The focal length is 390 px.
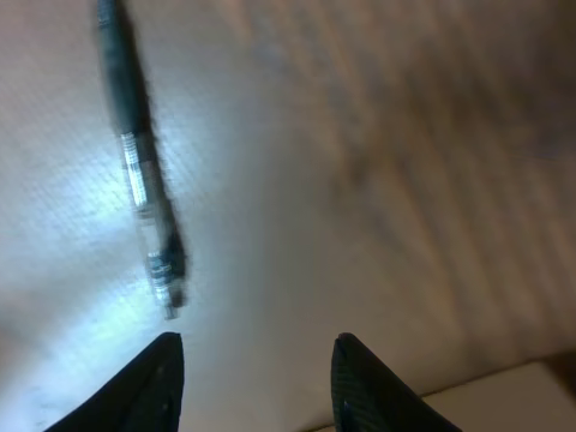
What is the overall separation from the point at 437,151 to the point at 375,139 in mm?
25

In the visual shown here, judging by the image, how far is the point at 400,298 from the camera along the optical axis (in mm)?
179

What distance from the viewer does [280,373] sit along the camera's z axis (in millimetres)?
197

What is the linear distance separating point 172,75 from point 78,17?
44 millimetres

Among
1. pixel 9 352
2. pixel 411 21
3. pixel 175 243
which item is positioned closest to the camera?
pixel 411 21

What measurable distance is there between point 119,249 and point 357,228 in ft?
0.36

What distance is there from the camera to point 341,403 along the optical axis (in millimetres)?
84

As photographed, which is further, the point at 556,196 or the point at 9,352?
the point at 9,352

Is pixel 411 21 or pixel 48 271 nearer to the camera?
pixel 411 21

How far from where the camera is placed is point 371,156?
15.9cm

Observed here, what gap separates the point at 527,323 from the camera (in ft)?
0.59

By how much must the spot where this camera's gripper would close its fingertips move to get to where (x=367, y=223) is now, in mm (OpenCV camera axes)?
(43, -31, 74)

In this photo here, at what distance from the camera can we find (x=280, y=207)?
0.17 m

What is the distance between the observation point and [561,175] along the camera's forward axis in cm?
15.8

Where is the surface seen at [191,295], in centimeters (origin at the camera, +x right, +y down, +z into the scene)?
(-4.7, 3.9, 18.5)

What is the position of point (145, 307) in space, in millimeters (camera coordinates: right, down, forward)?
(-71, 46, 189)

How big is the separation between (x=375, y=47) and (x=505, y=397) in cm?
15.5

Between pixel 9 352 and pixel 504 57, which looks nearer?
pixel 504 57

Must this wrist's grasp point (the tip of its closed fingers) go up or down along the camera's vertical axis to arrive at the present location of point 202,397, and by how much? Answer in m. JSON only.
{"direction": "down", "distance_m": 0.064}

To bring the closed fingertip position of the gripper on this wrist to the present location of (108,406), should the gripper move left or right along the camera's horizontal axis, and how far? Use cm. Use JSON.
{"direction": "left", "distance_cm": 1.8}

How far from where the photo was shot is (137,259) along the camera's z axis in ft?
0.59

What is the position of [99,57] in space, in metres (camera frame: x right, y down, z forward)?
(-0.077, -0.065, 0.152)

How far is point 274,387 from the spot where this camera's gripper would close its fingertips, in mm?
118

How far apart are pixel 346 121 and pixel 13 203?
0.16m

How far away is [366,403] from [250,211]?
0.364ft

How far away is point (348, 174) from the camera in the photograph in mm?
162

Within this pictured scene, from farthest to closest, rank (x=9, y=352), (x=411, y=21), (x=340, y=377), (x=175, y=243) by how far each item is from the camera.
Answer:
(x=9, y=352)
(x=175, y=243)
(x=411, y=21)
(x=340, y=377)
